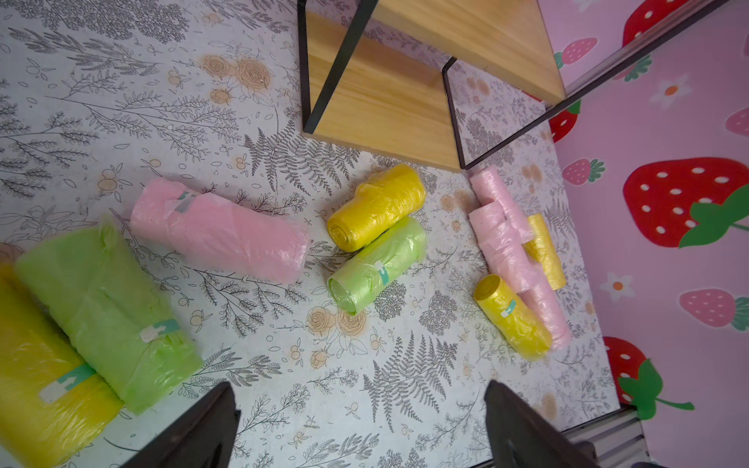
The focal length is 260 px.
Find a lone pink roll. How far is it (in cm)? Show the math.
Position in the image: (219, 231)
Opposite edges: (207, 267), (231, 201)
Apparent size = √((231 − 207)² + (267 − 201)²) = 70 px
Actual size ≈ 6.0 cm
Distance = focal length × actual size / apparent size = 260 × 6.0 / 70 = 22.3 cm
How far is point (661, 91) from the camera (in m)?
0.549
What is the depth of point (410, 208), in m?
0.348
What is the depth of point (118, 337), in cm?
18.3
